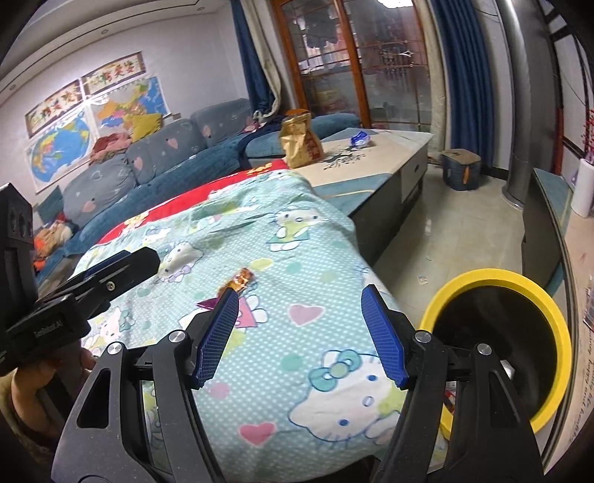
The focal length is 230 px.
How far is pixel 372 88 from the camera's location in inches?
76.09

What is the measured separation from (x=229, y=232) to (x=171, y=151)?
95.92 inches

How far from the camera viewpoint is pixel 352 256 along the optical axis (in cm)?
30.1

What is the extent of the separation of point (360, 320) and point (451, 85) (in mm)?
1900

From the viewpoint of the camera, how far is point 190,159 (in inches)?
81.74

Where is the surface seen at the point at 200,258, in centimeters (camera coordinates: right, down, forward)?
(-16.4, 3.6, 36.6)

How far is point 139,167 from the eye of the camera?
78.01 inches

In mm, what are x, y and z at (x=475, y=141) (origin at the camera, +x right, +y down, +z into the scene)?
(1388, -739, 1261)

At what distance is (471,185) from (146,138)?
3198 mm

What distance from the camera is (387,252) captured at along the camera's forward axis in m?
1.073

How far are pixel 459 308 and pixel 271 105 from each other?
2.694m

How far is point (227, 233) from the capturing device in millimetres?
379

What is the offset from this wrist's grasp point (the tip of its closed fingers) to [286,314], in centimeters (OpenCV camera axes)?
(-1.2, 4.7, 10.5)

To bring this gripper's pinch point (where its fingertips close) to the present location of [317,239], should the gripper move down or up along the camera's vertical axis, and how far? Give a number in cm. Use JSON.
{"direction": "up", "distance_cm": 3.3}

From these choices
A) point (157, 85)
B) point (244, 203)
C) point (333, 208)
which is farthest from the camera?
point (157, 85)

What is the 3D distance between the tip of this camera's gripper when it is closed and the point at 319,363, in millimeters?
95

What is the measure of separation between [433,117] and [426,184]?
0.586 metres

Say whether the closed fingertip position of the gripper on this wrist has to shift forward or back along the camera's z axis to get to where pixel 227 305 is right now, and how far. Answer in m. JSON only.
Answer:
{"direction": "back", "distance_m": 0.030}

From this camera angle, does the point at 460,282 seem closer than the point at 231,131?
Yes

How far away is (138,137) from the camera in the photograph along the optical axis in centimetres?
205.3

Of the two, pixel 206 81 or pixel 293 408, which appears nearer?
pixel 293 408

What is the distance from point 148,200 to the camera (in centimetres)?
165.2

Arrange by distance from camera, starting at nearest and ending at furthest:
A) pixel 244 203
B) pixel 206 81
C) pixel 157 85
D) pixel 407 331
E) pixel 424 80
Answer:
1. pixel 407 331
2. pixel 244 203
3. pixel 424 80
4. pixel 157 85
5. pixel 206 81

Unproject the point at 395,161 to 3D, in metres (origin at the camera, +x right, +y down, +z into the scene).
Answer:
(0.439, -0.337, 0.914)

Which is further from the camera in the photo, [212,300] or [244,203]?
[244,203]

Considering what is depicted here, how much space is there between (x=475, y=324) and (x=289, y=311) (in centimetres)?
32.0

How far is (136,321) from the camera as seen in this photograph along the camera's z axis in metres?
0.276
